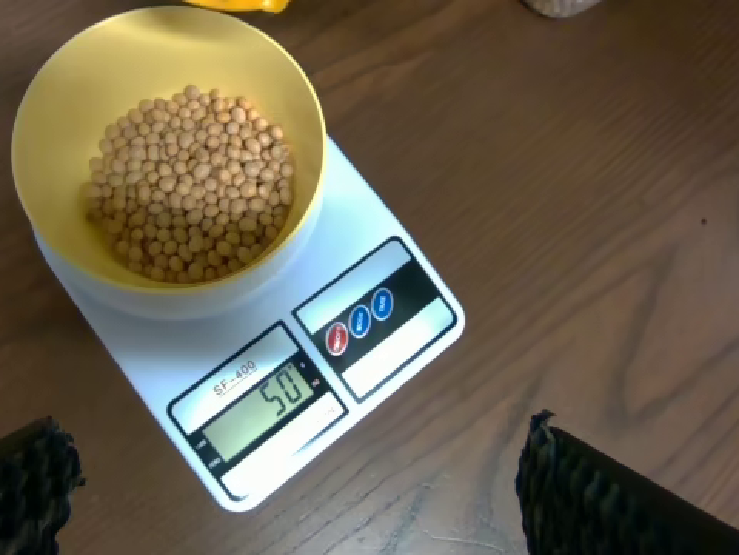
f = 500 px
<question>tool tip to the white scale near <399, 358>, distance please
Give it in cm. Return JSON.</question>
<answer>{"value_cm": 16.0}</answer>
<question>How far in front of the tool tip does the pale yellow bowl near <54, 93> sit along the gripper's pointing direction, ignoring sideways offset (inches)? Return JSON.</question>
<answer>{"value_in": 5.3}</answer>
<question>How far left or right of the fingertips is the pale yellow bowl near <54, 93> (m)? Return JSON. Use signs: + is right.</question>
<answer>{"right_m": -0.096}</answer>
